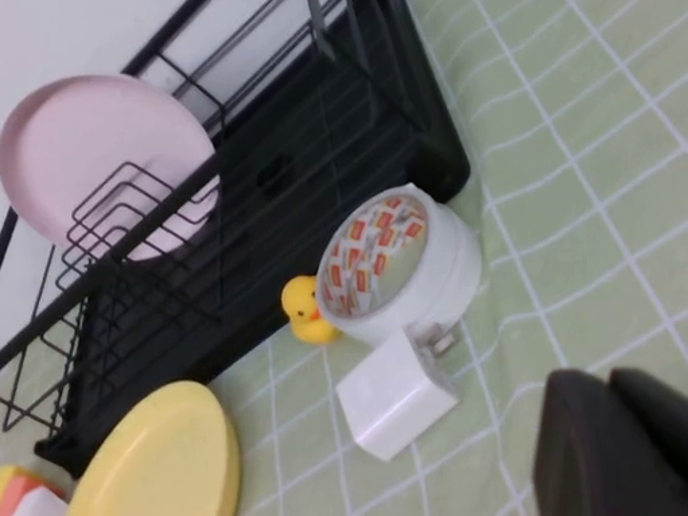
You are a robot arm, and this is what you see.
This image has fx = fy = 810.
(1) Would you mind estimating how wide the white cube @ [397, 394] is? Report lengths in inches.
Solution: 2.0
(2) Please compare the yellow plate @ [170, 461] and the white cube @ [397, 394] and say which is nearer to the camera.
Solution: white cube
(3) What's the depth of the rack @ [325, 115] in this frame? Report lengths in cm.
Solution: 58.6
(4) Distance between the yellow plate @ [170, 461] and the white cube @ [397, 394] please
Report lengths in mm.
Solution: 222
